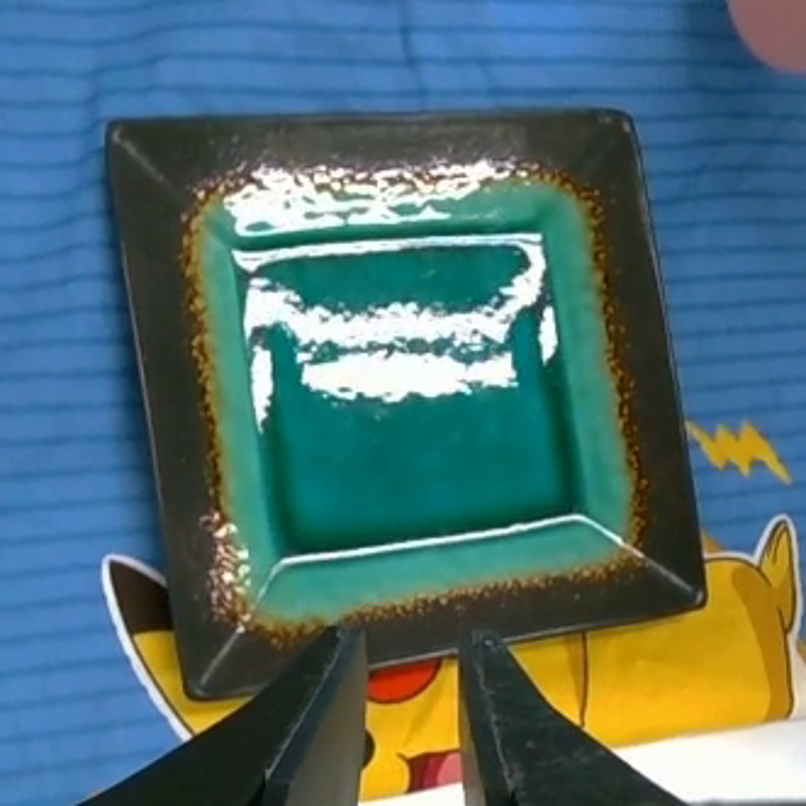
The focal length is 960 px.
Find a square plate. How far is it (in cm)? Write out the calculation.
Location: (400, 327)
Edges: (370, 115), (447, 652)
Apparent span = √((447 - 370)² + (652 - 115)²) = 542 px
Physical span ≈ 20.6 cm
Depth = focal length × physical span / apparent span = 960 × 20.6 / 542 = 36.5 cm
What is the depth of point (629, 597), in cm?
37.7
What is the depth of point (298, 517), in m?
0.356
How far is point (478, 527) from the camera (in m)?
0.371
